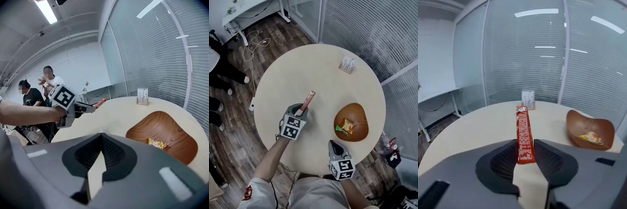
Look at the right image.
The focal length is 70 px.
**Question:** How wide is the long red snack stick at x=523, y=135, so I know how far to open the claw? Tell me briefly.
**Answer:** It's about 23 millimeters across.

